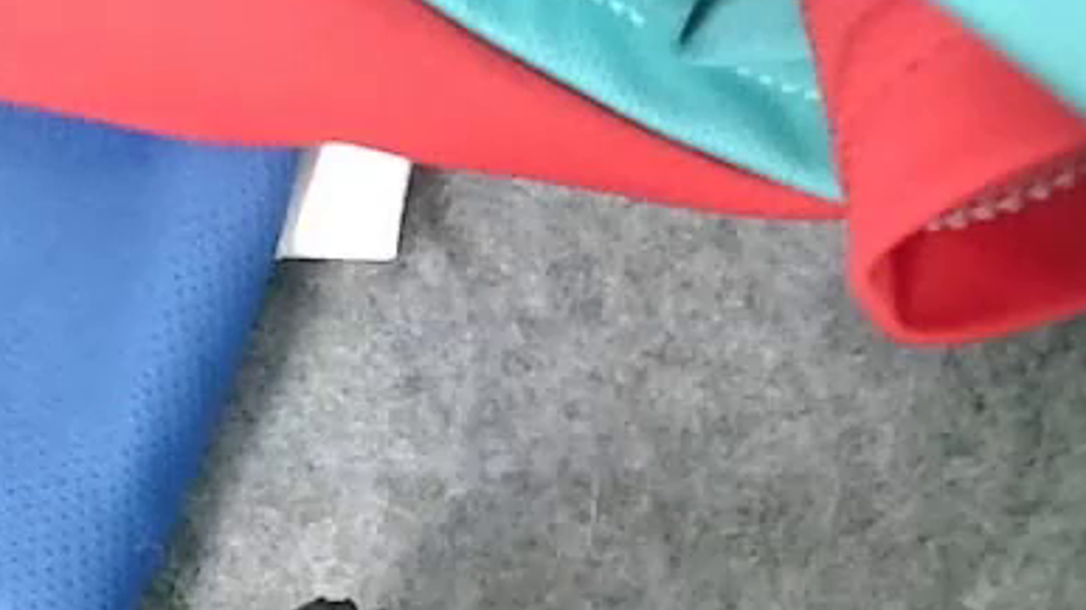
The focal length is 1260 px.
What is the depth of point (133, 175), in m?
0.136
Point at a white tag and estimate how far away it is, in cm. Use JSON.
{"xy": [350, 186], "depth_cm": 13.5}
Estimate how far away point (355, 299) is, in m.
0.143
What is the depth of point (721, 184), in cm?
12.2
